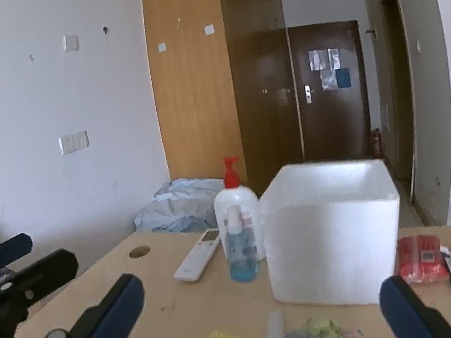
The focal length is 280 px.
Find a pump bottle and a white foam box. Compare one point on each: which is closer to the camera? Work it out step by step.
Pump bottle: at (235, 208), depth: about 45.0 cm
White foam box: at (330, 232), depth: about 33.1 cm
Depths: 33.1 < 45.0
Closer to the camera: white foam box
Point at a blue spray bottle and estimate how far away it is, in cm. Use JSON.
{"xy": [242, 250], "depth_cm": 45.2}
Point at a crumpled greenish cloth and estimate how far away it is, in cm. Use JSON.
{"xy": [327, 328], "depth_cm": 30.4}
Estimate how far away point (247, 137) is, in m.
1.857
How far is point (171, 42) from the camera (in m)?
1.604
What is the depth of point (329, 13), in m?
3.324
